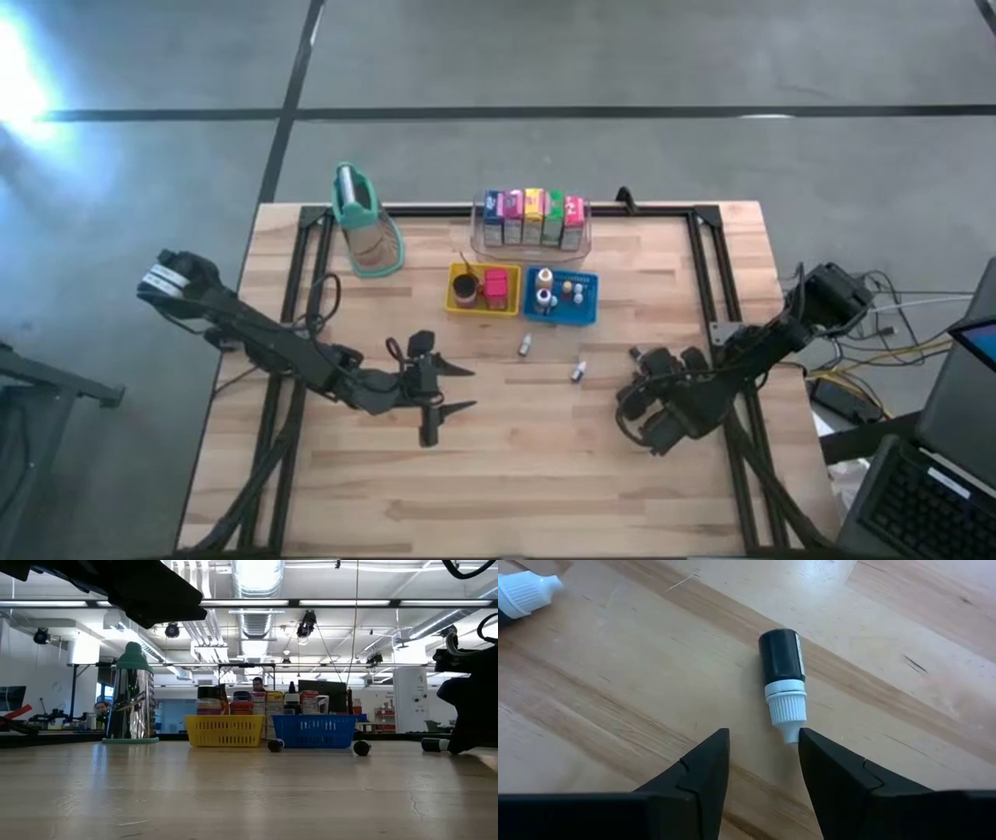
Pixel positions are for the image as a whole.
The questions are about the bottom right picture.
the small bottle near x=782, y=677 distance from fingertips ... 0.03 meters
